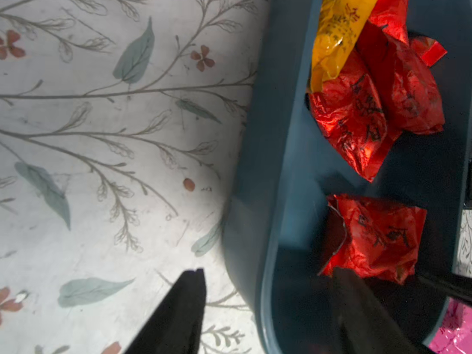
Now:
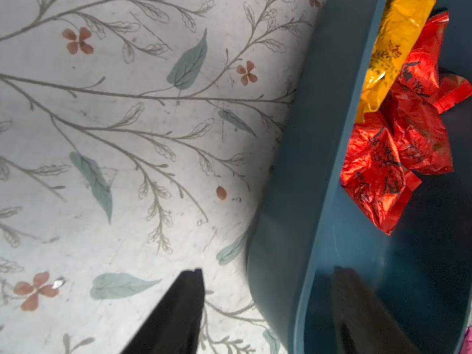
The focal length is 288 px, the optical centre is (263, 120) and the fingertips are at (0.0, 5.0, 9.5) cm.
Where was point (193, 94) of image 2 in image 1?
[145, 87]
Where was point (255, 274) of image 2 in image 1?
[232, 260]
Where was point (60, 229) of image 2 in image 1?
[15, 242]
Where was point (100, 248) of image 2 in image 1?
[62, 256]
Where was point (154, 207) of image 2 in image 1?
[117, 207]
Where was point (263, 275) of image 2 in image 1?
[238, 259]
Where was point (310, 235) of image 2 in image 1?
[272, 216]
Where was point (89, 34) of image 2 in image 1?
[18, 36]
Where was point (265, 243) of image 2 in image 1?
[237, 228]
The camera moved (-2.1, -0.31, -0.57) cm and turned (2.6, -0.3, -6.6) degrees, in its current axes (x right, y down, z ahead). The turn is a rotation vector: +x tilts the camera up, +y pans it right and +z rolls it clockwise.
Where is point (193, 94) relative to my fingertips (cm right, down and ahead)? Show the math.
Match in image 1: (145, 87)
Lens distortion: small
Corrected for the turn = (145, 87) rotated by (-2.6, 0.3, 6.6) degrees = (151, 87)
Shift in x = 151 - 193 = -42 px
Pixels from centre = 151 - 263 = -112 px
Depth = (focal length * move right - pixels from centre * move ahead) / shift = (288 * (-2.1) - (-112) * (-0.57)) / (-42) = (-604.8 - 63.84) / (-42) = -668.64 / (-42) = 15.9 cm
Right of the camera = (x - centre x) * depth / focal length = (193 - 263) * 15.9 / 288 = -3.9 cm
Down from the camera = (y - centre y) * depth / focal length = (94 - 120) * 15.9 / 288 = -1.4 cm
Offset = (right, down, depth) - fingertips = (-3.9, -1.4, 15.9) - (0.0, 5.0, 9.5) = (-3.9, -6.4, 6.4) cm
Between the fingers? no
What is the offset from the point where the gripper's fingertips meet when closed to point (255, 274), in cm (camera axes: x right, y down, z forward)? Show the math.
Match in image 1: (232, 260)
Lens distortion: small
Corrected for the turn = (232, 260) rotated by (-2.6, 0.3, 6.6) degrees = (216, 272)
Shift in x = 216 - 255 = -39 px
Pixels from centre = 216 - 263 = -47 px
Depth = (focal length * move right - pixels from centre * move ahead) / shift = (288 * (-2.1) - (-47) * (-0.57)) / (-39) = (-604.8 - 26.79) / (-39) = -631.59 / (-39) = 16.2 cm
Right of the camera ~ -0.5 cm
Down from the camera ~ 8.1 cm
Offset = (right, down, depth) - fingertips = (-0.5, 8.1, 16.2) - (0.0, 5.0, 9.5) = (-0.5, 3.1, 6.7) cm
Between the fingers? no
